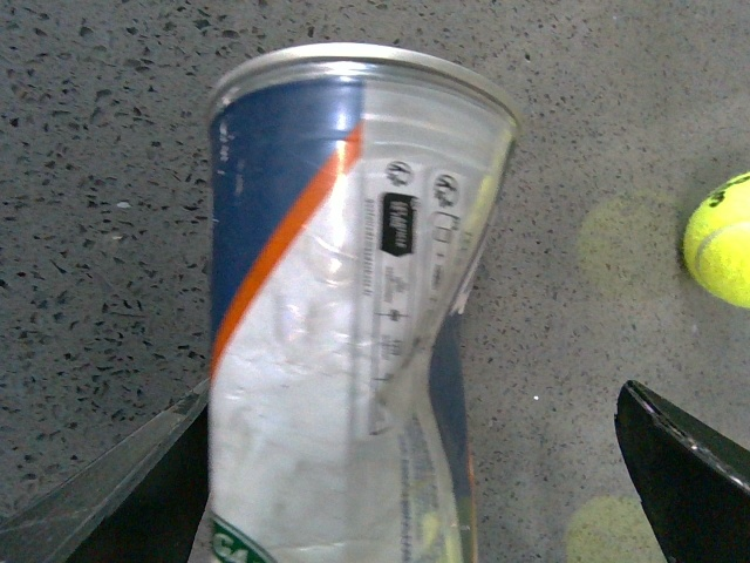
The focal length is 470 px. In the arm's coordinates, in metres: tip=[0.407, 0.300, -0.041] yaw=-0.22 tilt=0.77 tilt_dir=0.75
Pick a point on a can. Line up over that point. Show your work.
Can: pixel (341, 305)
Where the gripper would land: (314, 368)
Error right in the image ~ -0.027 m (measured parallel to the ground, though from here the point appears right of the landing spot)
Error up in the image ~ 0.017 m
Image right, in the arm's axes = (cos(yaw), sin(yaw)) = (cos(-0.22), sin(-0.22)) = (0.976, -0.218)
Image up, in the arm's axes = (-sin(yaw), cos(yaw)) = (0.218, 0.976)
Move = error right * image right + error up * image up = -0.027 * (0.976, -0.218) + 0.017 * (0.218, 0.976) = (-0.023, 0.022) m
Target = tip + move = (0.407, 0.300) + (-0.023, 0.022) = (0.384, 0.322) m
Distance to move = sqrt((-0.023)**2 + 0.022**2) = 0.032 m
Lined up already (within 0.02 m)? 0.032 >= 0.02, so no
